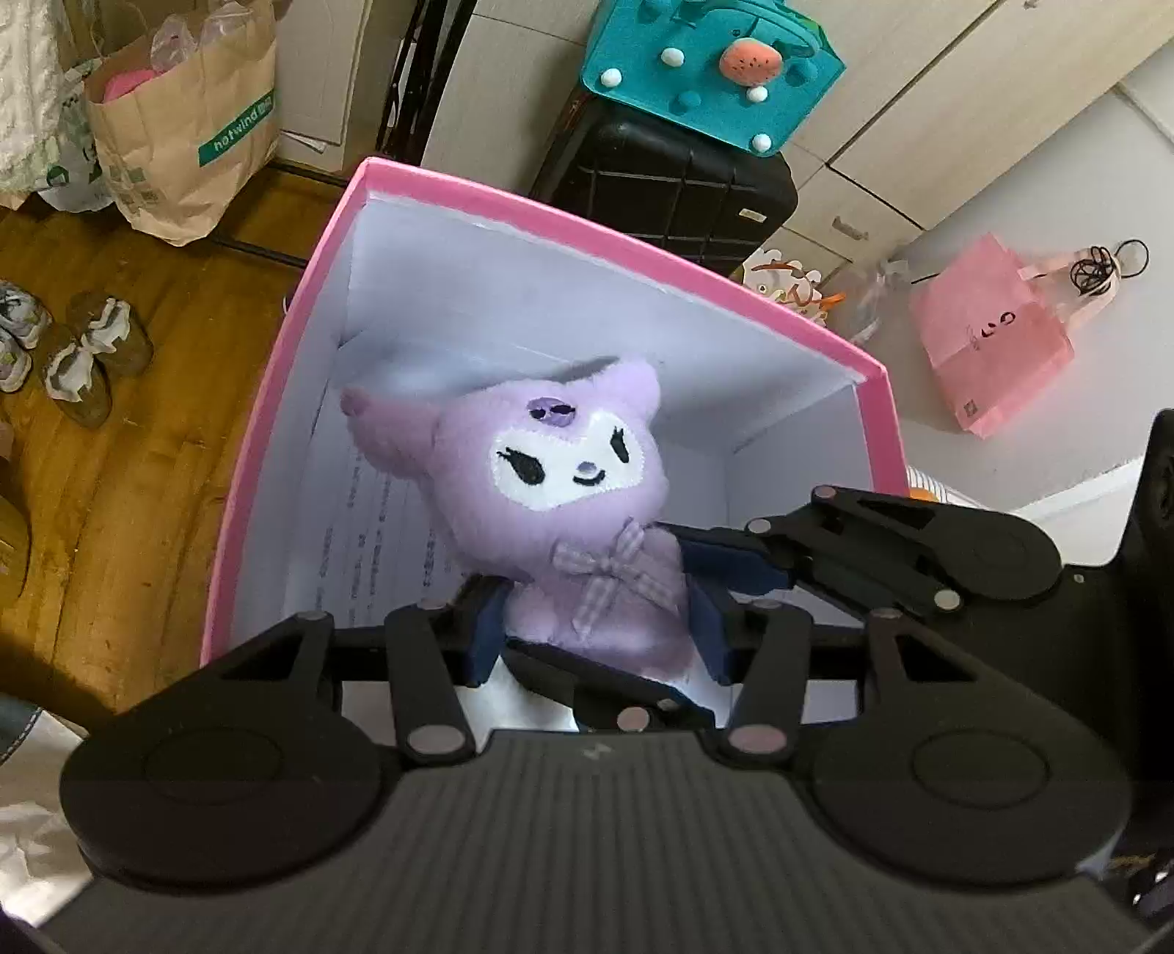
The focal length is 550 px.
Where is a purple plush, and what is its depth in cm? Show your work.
Location: (544, 481)
Edge pixels: (502, 384), (528, 640)
Span in the image = √((528 - 502)² + (640 - 384)²) = 257 px
Actual span ≈ 6.9 cm
Depth = focal length × actual span / span in the image = 550 × 6.9 / 257 = 14.8 cm
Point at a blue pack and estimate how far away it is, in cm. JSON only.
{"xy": [735, 71], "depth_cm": 50.6}
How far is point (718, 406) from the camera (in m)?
0.233
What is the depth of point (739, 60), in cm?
49.0
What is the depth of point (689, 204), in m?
0.714
